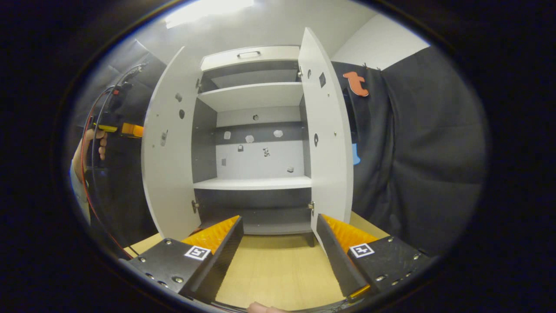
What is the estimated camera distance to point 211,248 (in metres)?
0.079

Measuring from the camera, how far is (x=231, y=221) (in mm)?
133

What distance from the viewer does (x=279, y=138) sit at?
727mm

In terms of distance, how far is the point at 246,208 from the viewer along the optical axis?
2.345ft

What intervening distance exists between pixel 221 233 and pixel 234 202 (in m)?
0.661

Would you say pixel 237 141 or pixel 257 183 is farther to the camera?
pixel 237 141

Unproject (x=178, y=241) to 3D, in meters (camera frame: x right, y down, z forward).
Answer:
(-0.079, 0.073, 0.068)

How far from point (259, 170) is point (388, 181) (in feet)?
2.917

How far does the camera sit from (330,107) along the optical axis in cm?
26.3

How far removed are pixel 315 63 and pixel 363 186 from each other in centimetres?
84.1

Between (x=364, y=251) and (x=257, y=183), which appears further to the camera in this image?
(x=257, y=183)

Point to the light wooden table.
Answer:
[273,269]

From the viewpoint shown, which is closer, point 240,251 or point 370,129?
point 240,251

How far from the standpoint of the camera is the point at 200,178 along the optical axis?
0.541 meters

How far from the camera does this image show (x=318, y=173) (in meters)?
0.396

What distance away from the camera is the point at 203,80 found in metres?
0.500

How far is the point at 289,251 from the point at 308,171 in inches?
15.98

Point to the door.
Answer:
(167, 152)

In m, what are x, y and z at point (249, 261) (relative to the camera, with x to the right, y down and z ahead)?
(-0.112, 0.431, 0.380)
